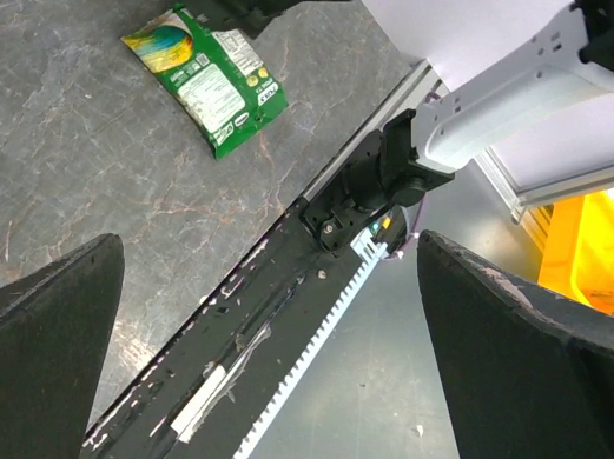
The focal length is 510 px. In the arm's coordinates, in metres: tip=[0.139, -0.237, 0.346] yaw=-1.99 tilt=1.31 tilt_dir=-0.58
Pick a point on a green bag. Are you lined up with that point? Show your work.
Green bag: at (205, 64)
Going straight down, the gripper lands at: (50, 333)
Offset right in the picture ≈ 0.109 m
Offset up in the picture ≈ 0.281 m
Picture right, in the arm's axes = (cos(yaw), sin(yaw)) = (cos(-1.99), sin(-1.99)) = (-0.407, -0.913)
Picture up, in the arm's axes = (-sin(yaw), cos(yaw)) = (0.913, -0.407)
Move = offset right * picture right + offset up * picture up = 0.109 * (-0.407, -0.913) + 0.281 * (0.913, -0.407) = (0.212, -0.214) m
New position = tip + move = (0.139, -0.237) + (0.212, -0.214) = (0.351, -0.451) m
Length of the move = sqrt(0.212^2 + (-0.214)^2) = 0.301 m
Lined up (within 0.02 m)? 0.301 >= 0.02, so no
